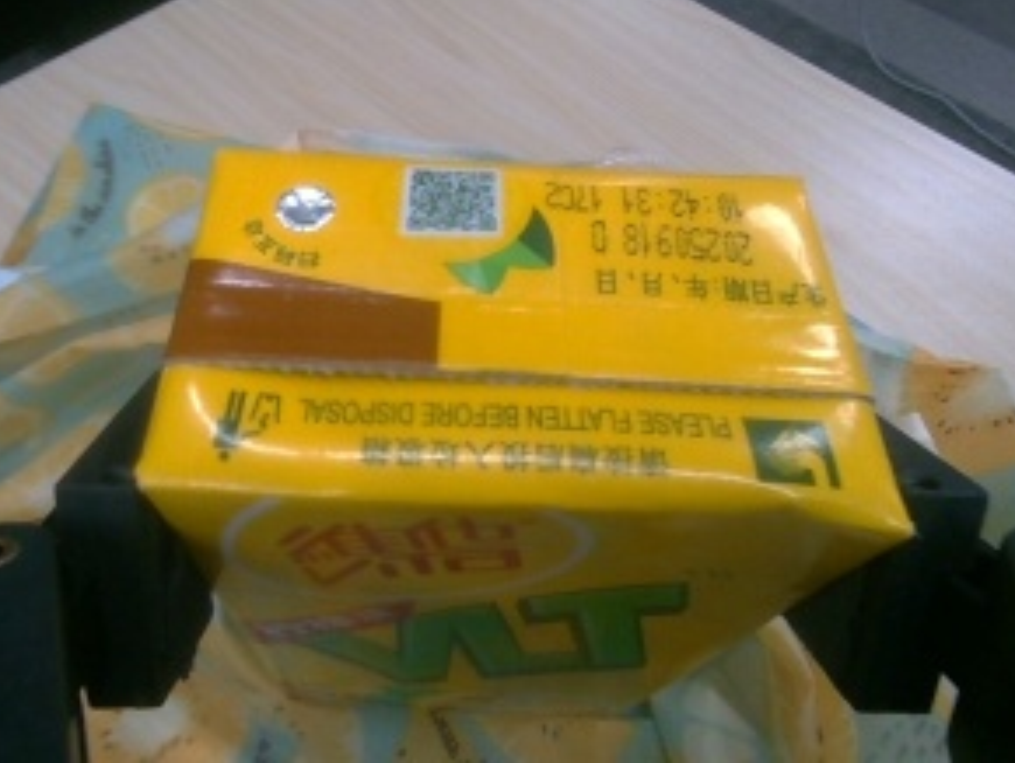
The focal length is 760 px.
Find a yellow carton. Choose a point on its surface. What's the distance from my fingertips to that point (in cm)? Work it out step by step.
Where the fingertips would meet: at (464, 387), depth ≈ 11.2 cm
Yellow carton: at (512, 467), depth ≈ 6.6 cm
Ahead = object depth − fingertip depth = 6.6 − 11.2 = -4.6 cm
Right of the fingertips ≈ 0.0 cm
Down from the fingertips ≈ 0.4 cm
Straight-line distance = √(ahead² + right² + down²) = √((-4.6)² + 0.0² + 0.4²) = 4.6 cm
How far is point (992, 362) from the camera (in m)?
0.254
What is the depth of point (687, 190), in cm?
8.2
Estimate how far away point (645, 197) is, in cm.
8.2
